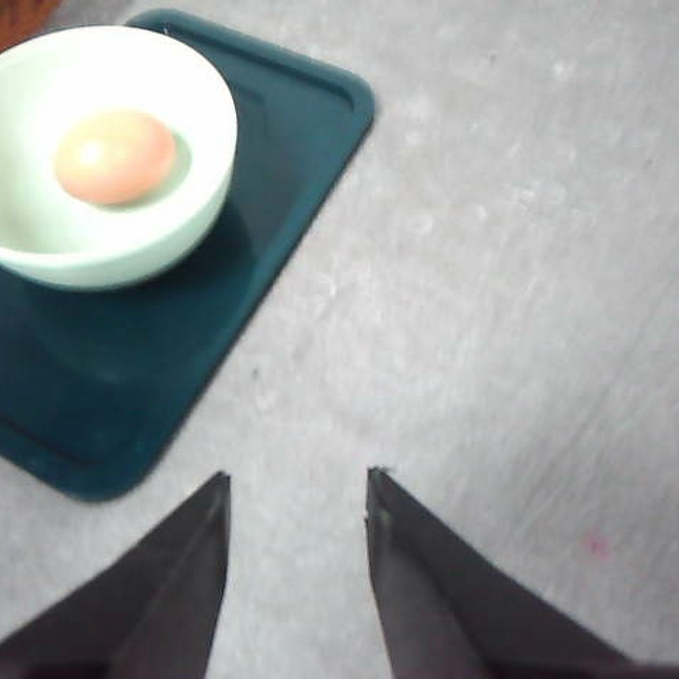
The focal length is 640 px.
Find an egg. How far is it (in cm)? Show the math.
Position in the image: (115, 157)
Edges: (60, 184), (169, 130)
Size in pixels = √((169 - 60)² + (184 - 130)²) = 122 px
Actual size ≈ 5.8 cm
Distance from the camera = focal length · actual size / size in pixels = 640 · 5.8 / 122 = 30.4 cm
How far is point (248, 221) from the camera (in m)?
0.330
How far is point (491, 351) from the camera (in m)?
0.298
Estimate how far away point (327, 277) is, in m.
0.318
